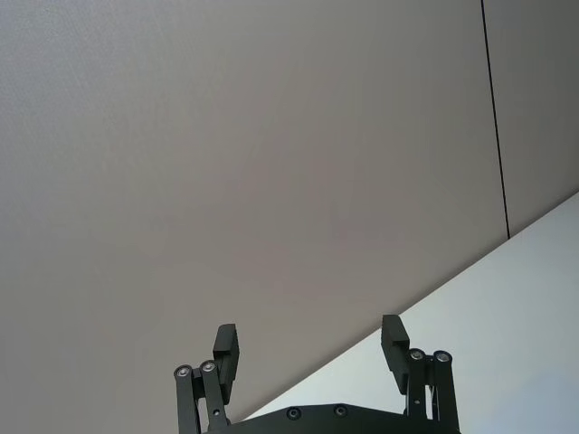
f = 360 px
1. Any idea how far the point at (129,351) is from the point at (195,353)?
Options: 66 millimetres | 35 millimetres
66 millimetres
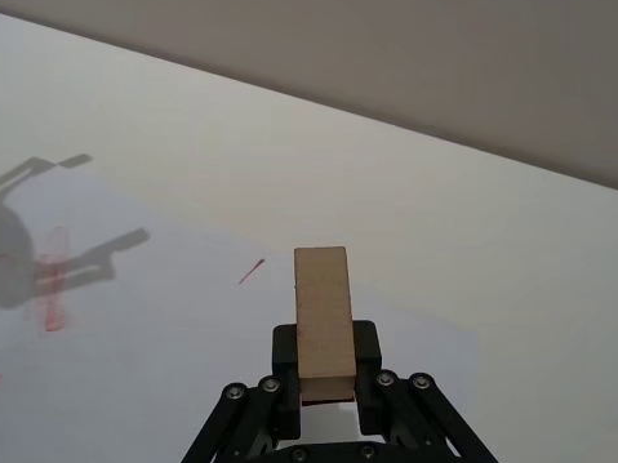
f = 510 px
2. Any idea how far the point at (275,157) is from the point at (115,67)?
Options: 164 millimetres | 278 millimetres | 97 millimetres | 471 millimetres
164 millimetres
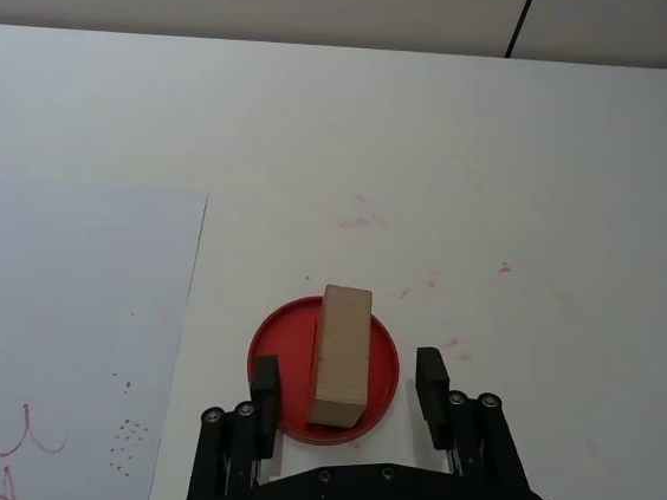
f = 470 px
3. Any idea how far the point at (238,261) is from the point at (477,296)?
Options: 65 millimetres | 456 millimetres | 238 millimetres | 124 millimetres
124 millimetres
